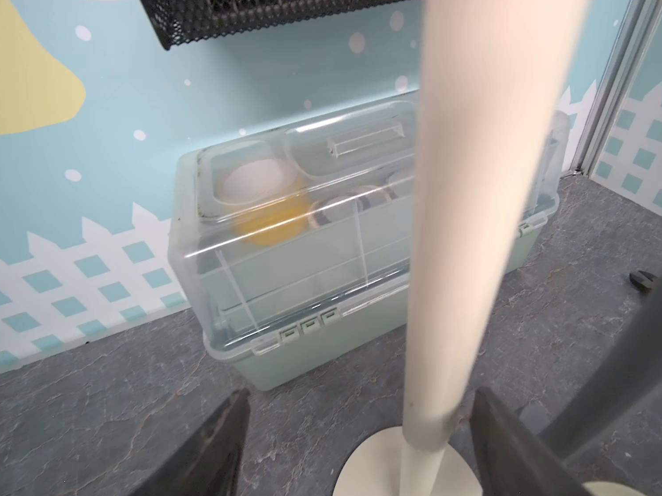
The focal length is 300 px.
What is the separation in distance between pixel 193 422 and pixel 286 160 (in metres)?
0.293

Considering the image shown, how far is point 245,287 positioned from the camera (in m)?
0.254

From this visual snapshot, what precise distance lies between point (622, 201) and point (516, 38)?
2.204ft

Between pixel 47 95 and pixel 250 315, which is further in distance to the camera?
pixel 47 95

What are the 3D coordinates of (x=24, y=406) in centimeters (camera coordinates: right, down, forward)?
(-37.8, 18.5, 41.1)

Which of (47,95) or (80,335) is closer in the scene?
(47,95)

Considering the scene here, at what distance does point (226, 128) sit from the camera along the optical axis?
0.392m

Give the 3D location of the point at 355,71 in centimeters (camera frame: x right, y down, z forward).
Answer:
(3.4, -22.4, 39.3)

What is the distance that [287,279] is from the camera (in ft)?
0.869

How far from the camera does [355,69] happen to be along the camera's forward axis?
15.45 inches

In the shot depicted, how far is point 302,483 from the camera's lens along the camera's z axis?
0.290m

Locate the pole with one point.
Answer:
(458, 258)

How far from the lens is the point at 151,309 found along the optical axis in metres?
0.513

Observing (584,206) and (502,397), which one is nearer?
(502,397)

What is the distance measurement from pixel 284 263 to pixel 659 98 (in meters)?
0.679

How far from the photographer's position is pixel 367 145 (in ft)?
0.991

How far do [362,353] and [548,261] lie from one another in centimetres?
31.0

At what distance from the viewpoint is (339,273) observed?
28.2cm
